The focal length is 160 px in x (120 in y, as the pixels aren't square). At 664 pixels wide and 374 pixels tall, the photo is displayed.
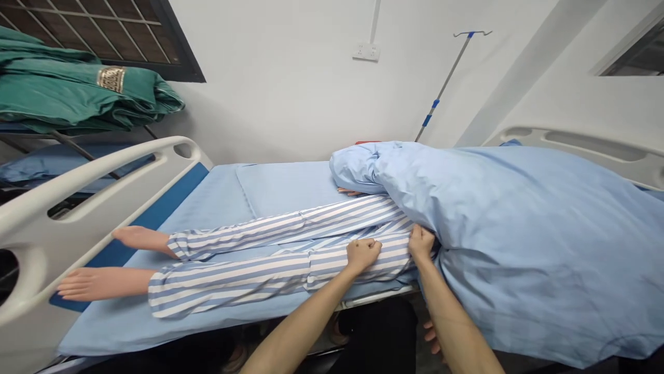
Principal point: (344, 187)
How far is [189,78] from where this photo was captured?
0.942 metres

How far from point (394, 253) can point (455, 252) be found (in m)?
0.144

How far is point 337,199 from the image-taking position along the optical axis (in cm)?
77.9

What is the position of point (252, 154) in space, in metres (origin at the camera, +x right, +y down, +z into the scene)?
(-0.779, -0.375, 1.364)

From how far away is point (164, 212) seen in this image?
608 mm

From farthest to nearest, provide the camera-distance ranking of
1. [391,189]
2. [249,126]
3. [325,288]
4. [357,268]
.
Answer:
1. [249,126]
2. [391,189]
3. [357,268]
4. [325,288]

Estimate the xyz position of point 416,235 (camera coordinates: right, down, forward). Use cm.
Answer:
(18.6, 16.3, 41.9)

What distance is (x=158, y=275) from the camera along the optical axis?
38.5 centimetres

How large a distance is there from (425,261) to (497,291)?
126 millimetres

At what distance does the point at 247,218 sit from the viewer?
634mm

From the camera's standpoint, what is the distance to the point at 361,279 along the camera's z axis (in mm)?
438

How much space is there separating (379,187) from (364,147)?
0.242 meters

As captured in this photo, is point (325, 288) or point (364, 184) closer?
point (325, 288)

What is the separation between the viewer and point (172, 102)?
93.3 cm

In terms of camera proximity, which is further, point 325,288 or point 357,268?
point 357,268

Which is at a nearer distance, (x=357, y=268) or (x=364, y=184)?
(x=357, y=268)

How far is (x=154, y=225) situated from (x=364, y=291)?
30.15 inches

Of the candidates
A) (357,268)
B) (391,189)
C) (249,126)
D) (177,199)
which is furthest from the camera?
(249,126)

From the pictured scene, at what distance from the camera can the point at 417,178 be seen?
17.39 inches

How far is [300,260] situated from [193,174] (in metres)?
0.768

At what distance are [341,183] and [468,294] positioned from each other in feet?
2.017

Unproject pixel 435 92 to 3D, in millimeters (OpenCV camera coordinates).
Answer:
(646, -890, 1148)

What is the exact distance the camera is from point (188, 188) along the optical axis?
2.406 feet
